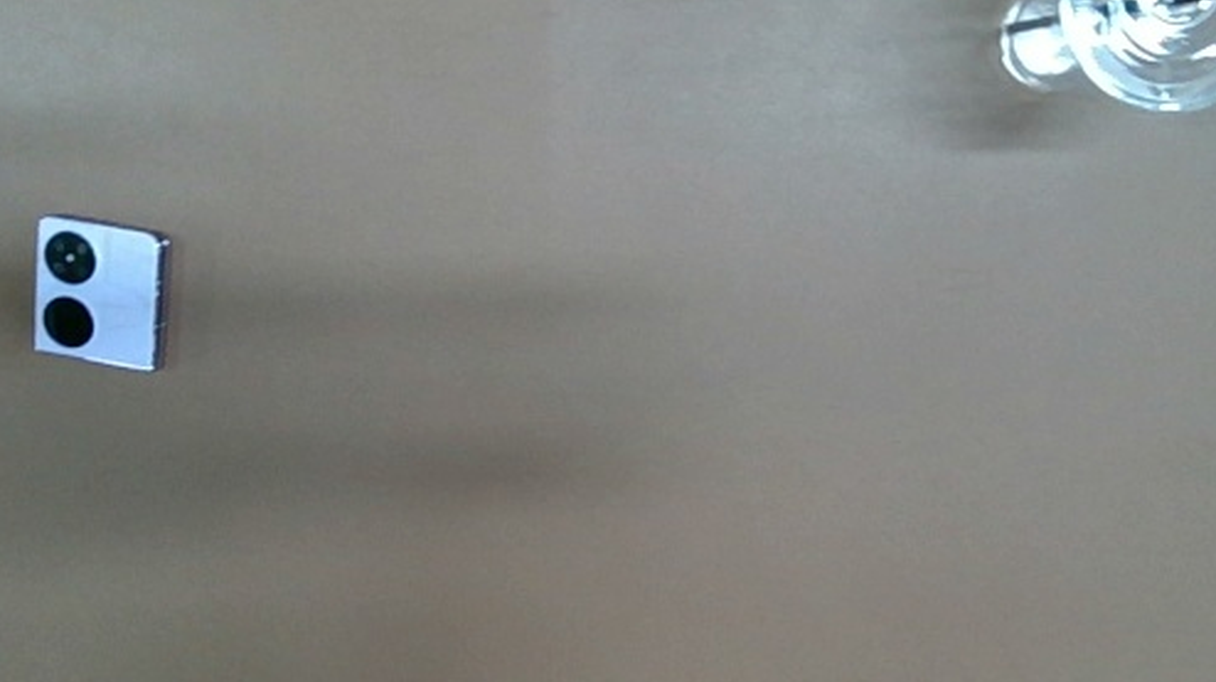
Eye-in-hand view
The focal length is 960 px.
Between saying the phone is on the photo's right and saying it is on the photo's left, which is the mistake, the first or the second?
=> The first.
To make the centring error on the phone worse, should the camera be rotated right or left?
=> Right.
